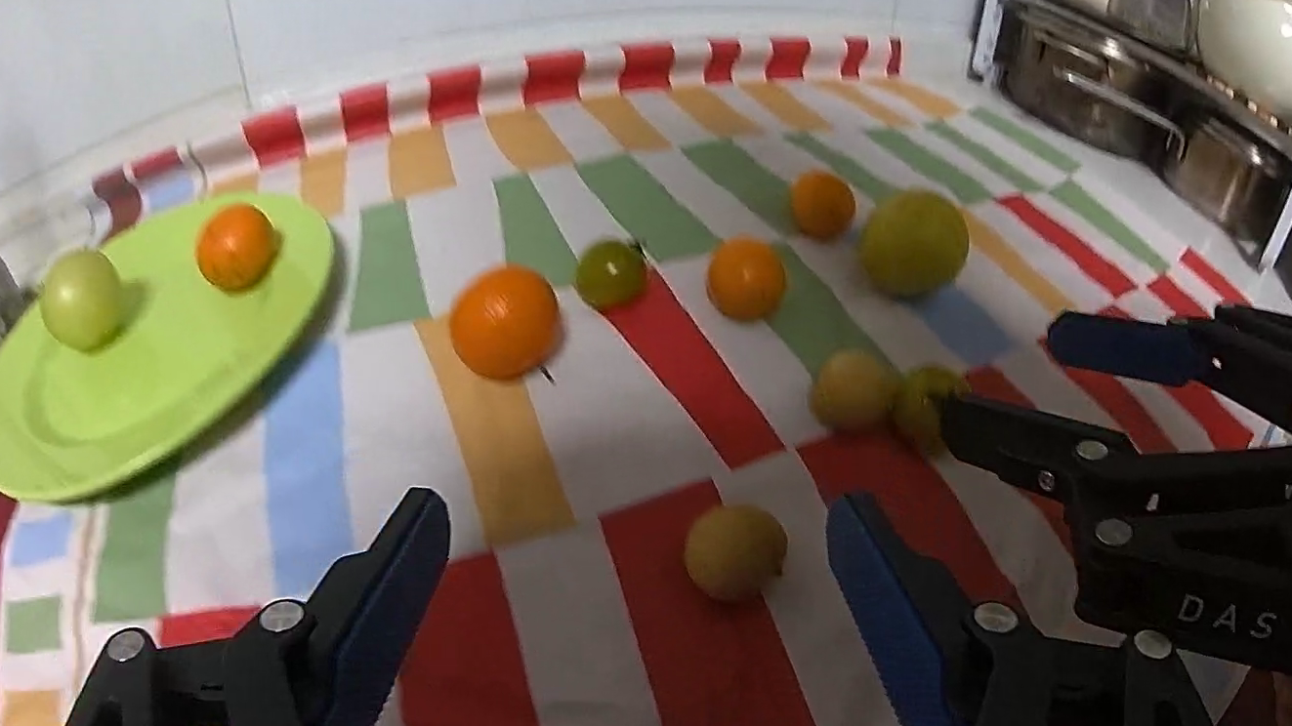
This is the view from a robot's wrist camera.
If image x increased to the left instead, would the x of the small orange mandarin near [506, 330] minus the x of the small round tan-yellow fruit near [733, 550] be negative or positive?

positive

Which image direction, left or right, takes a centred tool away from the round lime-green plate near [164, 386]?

right

